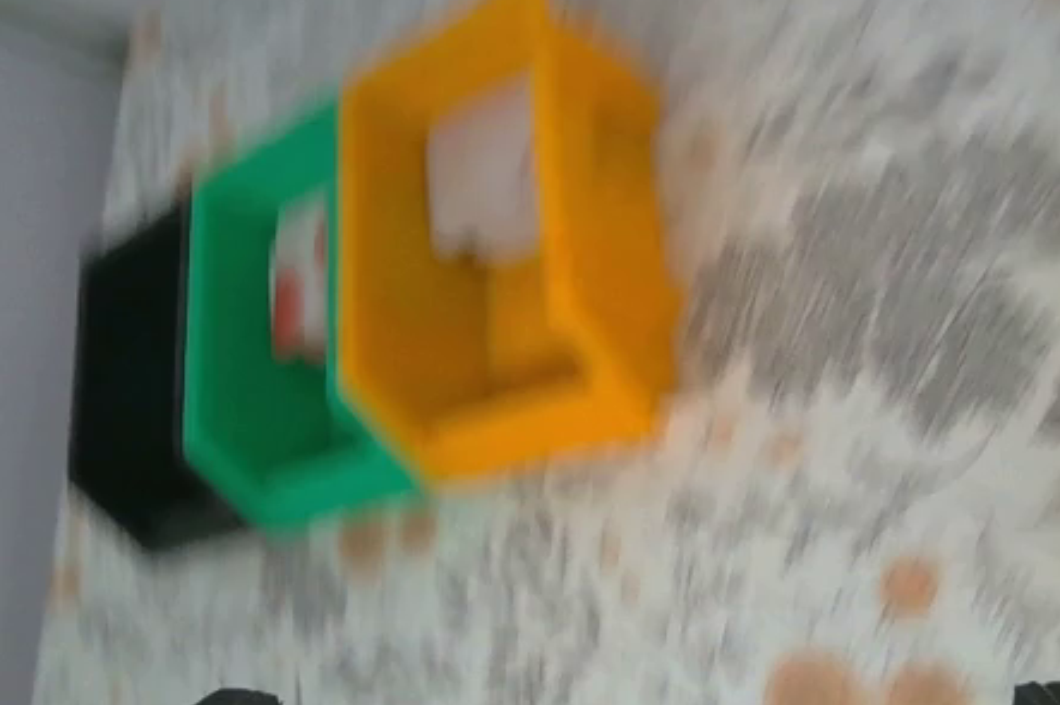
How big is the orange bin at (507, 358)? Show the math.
Physical size ≈ 18.1 cm
Edges: (474, 7), (521, 463)
Size in the image = √((521 − 474)² + (463 − 7)²) = 458 px
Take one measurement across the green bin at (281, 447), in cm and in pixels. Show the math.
Physical size ≈ 18.0 cm
Edges: (234, 163), (311, 520)
Size in the image = √((311 − 234)² + (520 − 163)²) = 365 px
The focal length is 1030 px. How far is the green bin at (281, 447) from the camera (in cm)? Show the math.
Depth = focal length × physical size / size in the image = 1030 × 18.0 / 365 = 50.8 cm
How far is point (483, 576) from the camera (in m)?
0.457
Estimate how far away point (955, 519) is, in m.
0.330
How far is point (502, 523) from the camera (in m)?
0.456
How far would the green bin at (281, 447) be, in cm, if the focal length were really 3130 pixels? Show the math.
Depth = focal length × physical size / size in the image = 3130 × 18.0 / 365 = 154.4 cm
